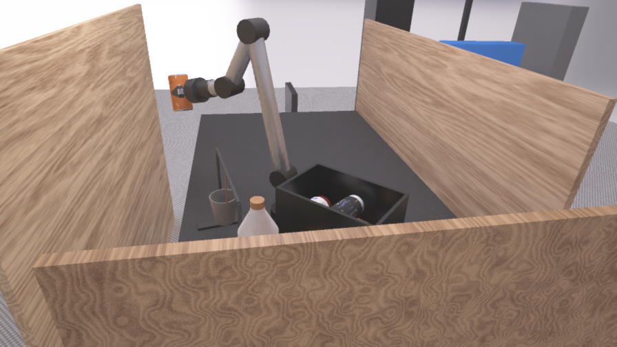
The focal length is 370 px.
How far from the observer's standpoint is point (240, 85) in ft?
3.721

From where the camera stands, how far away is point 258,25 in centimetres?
101.0

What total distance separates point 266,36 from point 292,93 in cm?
181.0

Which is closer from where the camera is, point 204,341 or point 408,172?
point 204,341

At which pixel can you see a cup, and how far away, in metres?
[223, 209], 1.040 metres

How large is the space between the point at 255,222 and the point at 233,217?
1.079 ft

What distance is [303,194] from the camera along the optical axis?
1118 mm

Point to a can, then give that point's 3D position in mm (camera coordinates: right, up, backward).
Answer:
[176, 100], at (-441, 243, -1244)

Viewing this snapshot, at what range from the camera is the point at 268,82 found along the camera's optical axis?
42.29 inches

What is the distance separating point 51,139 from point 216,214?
43.5 centimetres

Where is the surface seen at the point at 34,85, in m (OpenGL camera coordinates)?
(-0.597, 0.192, -0.808)

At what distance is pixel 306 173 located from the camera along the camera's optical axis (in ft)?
3.597

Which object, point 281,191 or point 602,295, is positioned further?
point 281,191

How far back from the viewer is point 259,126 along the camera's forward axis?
2012 mm

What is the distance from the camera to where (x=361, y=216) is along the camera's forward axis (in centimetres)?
111.2

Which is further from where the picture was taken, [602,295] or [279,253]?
[602,295]

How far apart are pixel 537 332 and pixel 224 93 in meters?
0.945

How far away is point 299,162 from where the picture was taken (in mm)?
1642

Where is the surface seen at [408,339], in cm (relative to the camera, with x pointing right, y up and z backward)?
(14.1, -23.5, -52.6)
